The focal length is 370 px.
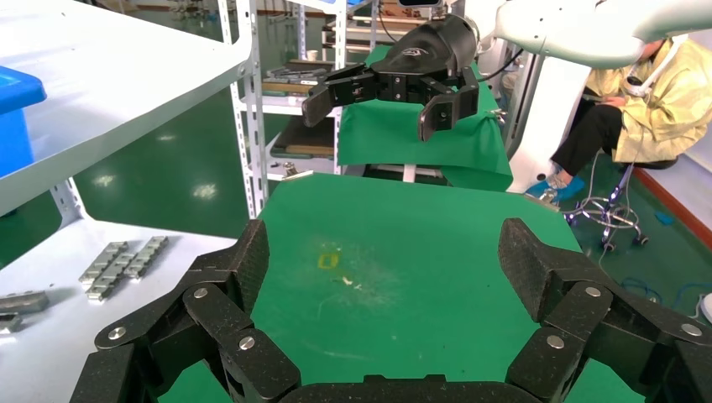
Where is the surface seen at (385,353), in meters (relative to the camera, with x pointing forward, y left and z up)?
(0.514, -0.041, -0.209)

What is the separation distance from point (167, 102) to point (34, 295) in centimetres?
55.3

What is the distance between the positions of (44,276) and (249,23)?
26.73 inches

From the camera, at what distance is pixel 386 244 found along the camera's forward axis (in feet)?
2.350

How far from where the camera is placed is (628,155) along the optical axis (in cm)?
232.8

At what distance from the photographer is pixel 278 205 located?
0.804 meters

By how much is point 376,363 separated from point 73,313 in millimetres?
589

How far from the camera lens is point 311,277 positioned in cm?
63.0

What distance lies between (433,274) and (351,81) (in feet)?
1.304

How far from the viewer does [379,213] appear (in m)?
0.807

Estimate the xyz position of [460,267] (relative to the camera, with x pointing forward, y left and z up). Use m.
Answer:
(0.677, -0.192, -0.114)

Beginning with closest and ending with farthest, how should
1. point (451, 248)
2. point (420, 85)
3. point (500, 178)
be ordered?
point (420, 85), point (451, 248), point (500, 178)

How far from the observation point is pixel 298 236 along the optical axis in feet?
2.362

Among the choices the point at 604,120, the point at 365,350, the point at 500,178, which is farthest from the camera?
the point at 604,120

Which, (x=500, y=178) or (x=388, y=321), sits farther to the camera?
(x=500, y=178)

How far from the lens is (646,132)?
89.08 inches

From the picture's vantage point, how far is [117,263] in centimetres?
78.4

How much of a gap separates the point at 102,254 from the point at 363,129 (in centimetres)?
111.6

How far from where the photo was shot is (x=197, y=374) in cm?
46.3

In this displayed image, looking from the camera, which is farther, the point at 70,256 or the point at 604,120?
the point at 604,120

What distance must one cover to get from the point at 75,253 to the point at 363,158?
1.164 meters

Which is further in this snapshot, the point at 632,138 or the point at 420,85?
the point at 632,138

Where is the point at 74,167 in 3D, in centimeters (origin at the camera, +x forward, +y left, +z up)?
(31.7, 24.8, 3.4)
